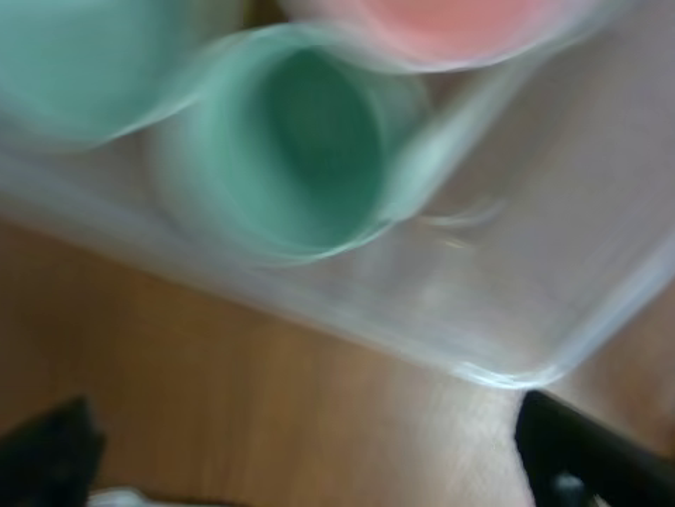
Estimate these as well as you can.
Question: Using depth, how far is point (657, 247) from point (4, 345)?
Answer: About 46.3 centimetres

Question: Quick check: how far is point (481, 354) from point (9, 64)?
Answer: About 30.0 centimetres

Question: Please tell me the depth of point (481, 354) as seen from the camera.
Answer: About 30.5 centimetres

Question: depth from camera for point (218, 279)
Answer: About 30.2 centimetres

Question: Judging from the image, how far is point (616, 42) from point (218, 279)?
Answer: About 25.3 centimetres

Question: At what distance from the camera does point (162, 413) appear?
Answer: About 36.7 centimetres

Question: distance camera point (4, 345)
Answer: About 35.3 centimetres

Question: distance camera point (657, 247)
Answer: About 26.0 centimetres

